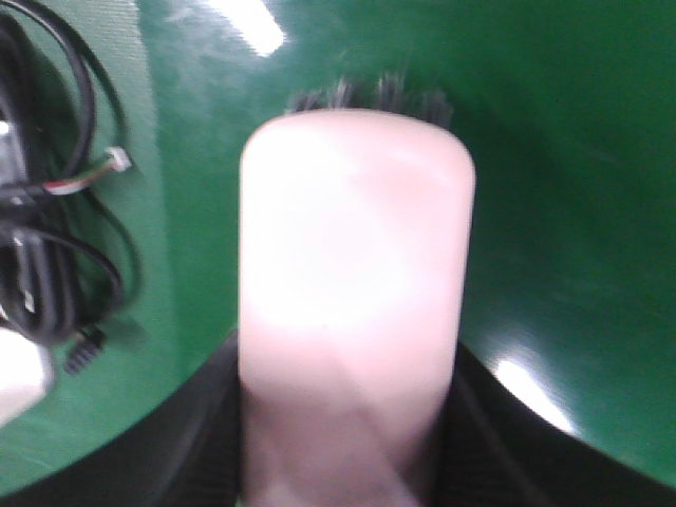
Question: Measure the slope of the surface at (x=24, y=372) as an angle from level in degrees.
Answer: ~15°

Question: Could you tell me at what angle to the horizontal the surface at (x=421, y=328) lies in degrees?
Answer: ~31°

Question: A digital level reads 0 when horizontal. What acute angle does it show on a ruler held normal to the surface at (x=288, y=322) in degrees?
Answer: ~72°

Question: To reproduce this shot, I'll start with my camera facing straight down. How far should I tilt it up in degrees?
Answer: ~26°

